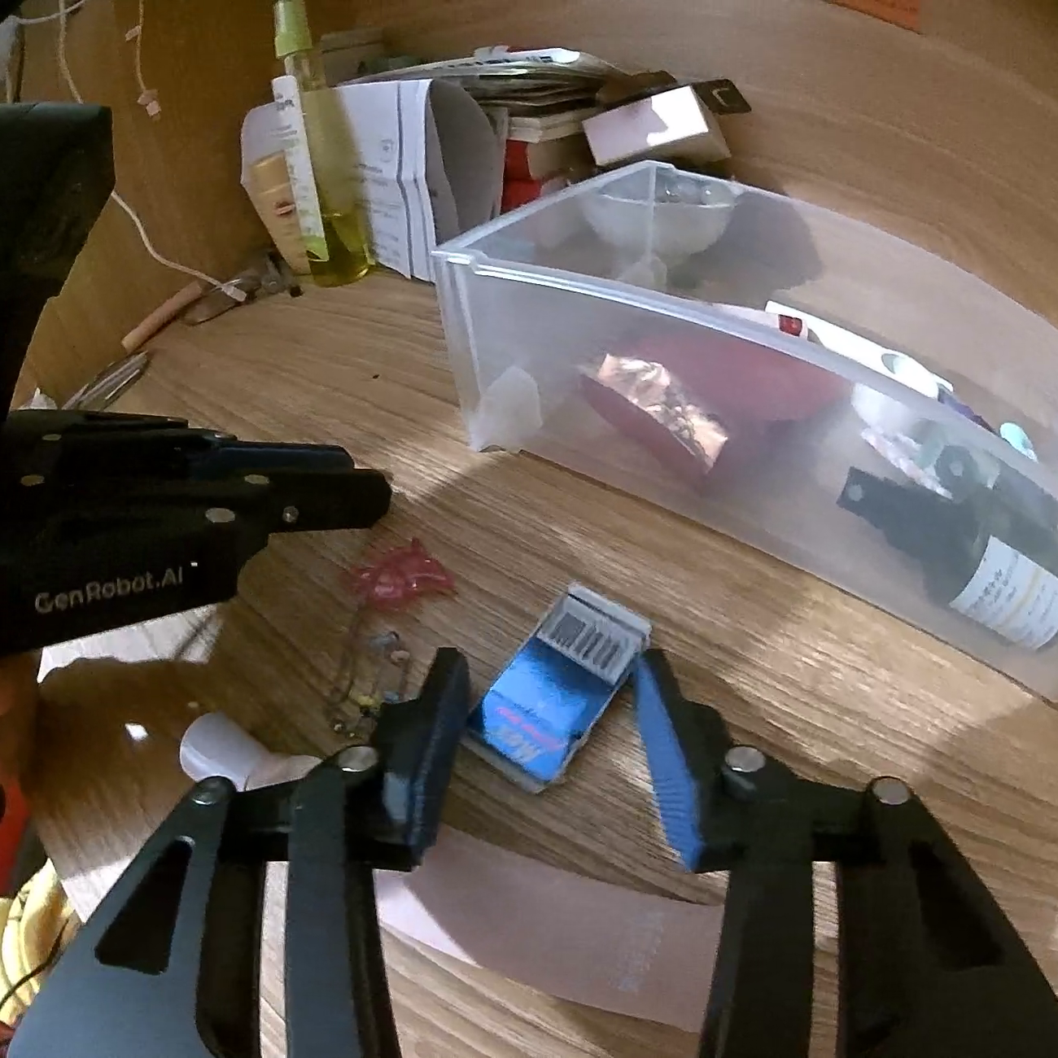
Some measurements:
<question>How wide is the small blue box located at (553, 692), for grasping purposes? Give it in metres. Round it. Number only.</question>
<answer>0.03</answer>
